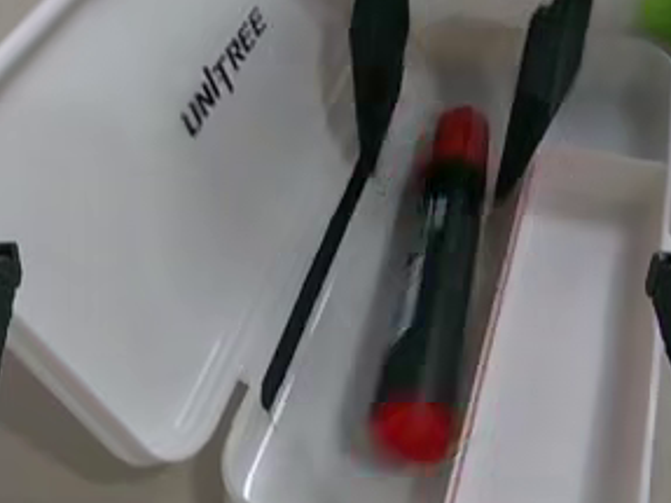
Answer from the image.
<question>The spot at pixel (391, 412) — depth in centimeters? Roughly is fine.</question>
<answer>21 cm</answer>
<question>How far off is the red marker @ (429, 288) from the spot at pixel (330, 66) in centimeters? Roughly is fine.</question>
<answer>8 cm</answer>
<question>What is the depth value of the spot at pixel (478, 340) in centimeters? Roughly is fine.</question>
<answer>24 cm</answer>
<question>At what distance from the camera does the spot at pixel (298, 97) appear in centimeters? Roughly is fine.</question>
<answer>27 cm</answer>
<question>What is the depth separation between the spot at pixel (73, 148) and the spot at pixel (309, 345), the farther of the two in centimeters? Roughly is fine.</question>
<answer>4 cm</answer>
